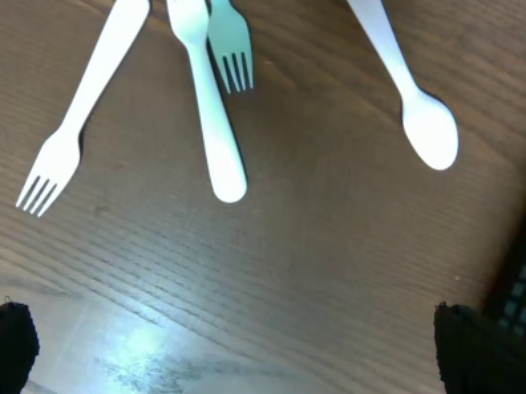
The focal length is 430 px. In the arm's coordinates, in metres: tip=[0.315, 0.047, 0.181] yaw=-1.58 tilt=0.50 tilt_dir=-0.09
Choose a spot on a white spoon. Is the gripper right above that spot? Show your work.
White spoon: pixel (429, 124)
Where the gripper would land: (216, 237)
Error right in the image ≈ 0.140 m
Error up in the image ≈ 0.076 m
Image right, in the arm's axes = (cos(yaw), sin(yaw)) = (cos(-1.58), sin(-1.58)) = (-0.009, -1.000)
Image up, in the arm's axes = (-sin(yaw), cos(yaw)) = (1.000, -0.009)
Move = error right · image right + error up · image up = 0.140 · (-0.009, -1.000) + 0.076 · (1.000, -0.009) = (0.075, -0.141) m
Goal = tip + move = (0.315, 0.047) + (0.075, -0.141) = (0.390, -0.094) m
Length of the move = √(0.075² + (-0.141)²) = 0.160 m
Lined up (within 0.02 m)? 0.160 ≥ 0.02, so no
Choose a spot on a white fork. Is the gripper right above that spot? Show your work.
White fork: pixel (55, 167)
Where the gripper would land: (216, 237)
Error right in the image ≈ -0.107 m
Error up in the image ≈ 0.045 m
Image right, in the arm's axes = (cos(yaw), sin(yaw)) = (cos(-1.58), sin(-1.58)) = (-0.009, -1.000)
Image up, in the arm's axes = (-sin(yaw), cos(yaw)) = (1.000, -0.009)
Move = error right · image right + error up · image up = -0.107 · (-0.009, -1.000) + 0.045 · (1.000, -0.009) = (0.046, 0.107) m
Goal = tip + move = (0.315, 0.047) + (0.046, 0.107) = (0.361, 0.154) m
Length of the move = √(0.046² + 0.107²) = 0.116 m
Lined up (within 0.02 m)? 0.116 ≥ 0.02, so no
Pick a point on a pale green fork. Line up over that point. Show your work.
Pale green fork: pixel (229, 33)
Where the gripper would land: (216, 237)
Error right in the image ≈ 0.007 m
Error up in the image ≈ 0.134 m
Image right, in the arm's axes = (cos(yaw), sin(yaw)) = (cos(-1.58), sin(-1.58)) = (-0.009, -1.000)
Image up, in the arm's axes = (-sin(yaw), cos(yaw)) = (1.000, -0.009)
Move = error right · image right + error up · image up = 0.007 · (-0.009, -1.000) + 0.134 · (1.000, -0.009) = (0.134, -0.008) m
Goal = tip + move = (0.315, 0.047) + (0.134, -0.008) = (0.449, 0.039) m
Length of the move = √(0.134² + (-0.008)²) = 0.134 m
Lined up already (within 0.02 m)? 0.134 ≥ 0.02, so no
